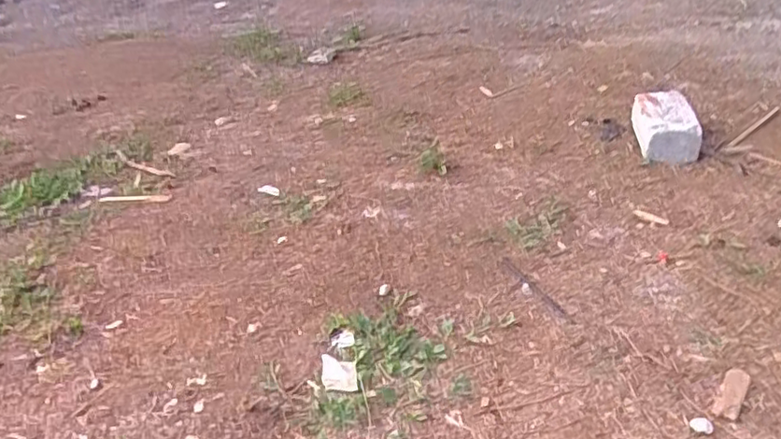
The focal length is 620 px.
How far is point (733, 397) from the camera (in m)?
0.710
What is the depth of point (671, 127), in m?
1.224
